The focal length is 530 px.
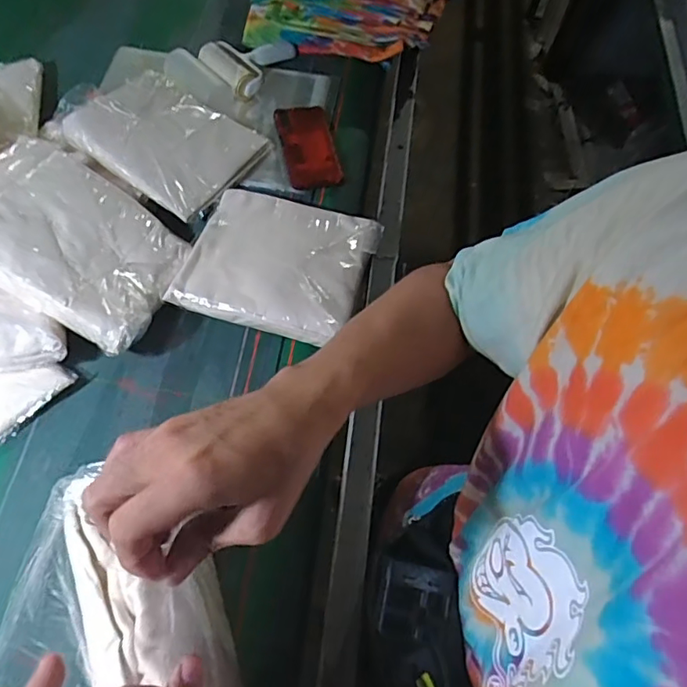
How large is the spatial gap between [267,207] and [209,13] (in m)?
0.570

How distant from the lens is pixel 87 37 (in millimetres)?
956

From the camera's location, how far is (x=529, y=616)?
348 mm

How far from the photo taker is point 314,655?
1.793 ft

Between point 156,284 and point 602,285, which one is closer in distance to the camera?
point 602,285

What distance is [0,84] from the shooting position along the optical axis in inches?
30.97

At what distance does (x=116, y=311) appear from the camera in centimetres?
59.8

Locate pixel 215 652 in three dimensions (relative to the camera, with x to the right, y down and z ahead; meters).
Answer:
(-0.099, 0.239, 0.411)

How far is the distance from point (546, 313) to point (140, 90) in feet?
2.269

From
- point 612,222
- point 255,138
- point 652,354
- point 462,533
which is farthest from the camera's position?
point 255,138

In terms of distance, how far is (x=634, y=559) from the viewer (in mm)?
257

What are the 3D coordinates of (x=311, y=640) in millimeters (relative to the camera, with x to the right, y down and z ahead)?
(-34, 308, 552)

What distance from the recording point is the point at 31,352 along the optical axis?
0.590 meters

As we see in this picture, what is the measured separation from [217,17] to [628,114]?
1.709 meters

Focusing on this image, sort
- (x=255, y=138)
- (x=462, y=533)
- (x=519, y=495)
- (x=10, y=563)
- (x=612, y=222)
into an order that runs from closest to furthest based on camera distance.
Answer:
(x=612, y=222) → (x=519, y=495) → (x=462, y=533) → (x=10, y=563) → (x=255, y=138)

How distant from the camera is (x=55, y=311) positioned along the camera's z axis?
594 mm

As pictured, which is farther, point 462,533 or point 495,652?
point 462,533

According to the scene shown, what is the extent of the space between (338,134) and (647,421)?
0.667 meters

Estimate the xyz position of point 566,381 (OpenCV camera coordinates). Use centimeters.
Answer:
(13.6, 2.3, 32.6)

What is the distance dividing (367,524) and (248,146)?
544mm

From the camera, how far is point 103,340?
1.967 feet

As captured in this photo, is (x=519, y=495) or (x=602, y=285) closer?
(x=602, y=285)

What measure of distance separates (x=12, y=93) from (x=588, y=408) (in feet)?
2.884
